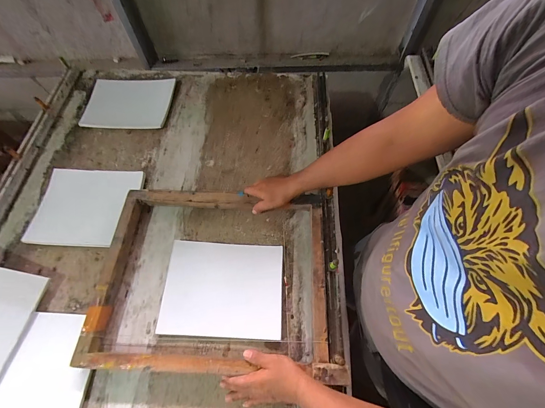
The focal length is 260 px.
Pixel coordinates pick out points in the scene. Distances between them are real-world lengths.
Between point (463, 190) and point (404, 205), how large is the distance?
2.974 feet

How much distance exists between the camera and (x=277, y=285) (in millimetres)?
608

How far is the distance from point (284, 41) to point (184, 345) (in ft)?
4.221

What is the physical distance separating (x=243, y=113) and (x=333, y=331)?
2.186 feet

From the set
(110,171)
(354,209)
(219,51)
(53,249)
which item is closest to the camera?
(53,249)

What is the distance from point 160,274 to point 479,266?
23.62 inches

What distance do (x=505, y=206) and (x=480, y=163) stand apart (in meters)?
0.045

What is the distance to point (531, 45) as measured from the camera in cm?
20.3

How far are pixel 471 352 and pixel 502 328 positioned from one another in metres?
0.037

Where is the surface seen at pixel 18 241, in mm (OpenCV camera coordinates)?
(-633, 95, 648)

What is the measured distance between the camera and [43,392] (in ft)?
1.656

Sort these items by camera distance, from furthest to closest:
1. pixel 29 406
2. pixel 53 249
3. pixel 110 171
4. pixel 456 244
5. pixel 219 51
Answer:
pixel 219 51 > pixel 110 171 > pixel 53 249 > pixel 29 406 > pixel 456 244

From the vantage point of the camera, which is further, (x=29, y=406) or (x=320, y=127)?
(x=320, y=127)

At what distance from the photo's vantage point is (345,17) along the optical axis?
3.333ft

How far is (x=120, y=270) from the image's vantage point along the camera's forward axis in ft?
1.943

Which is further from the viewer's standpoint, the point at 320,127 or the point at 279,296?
the point at 320,127

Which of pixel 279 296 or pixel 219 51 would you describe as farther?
pixel 219 51

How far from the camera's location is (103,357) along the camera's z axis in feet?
1.670

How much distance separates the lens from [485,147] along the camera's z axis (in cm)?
23.8

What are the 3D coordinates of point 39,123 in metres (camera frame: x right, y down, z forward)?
(-0.689, -0.238, 0.776)

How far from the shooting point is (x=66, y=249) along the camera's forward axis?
2.127 ft

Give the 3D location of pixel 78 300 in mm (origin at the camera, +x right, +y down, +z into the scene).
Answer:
(-445, 222, 597)

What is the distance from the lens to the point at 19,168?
0.720m
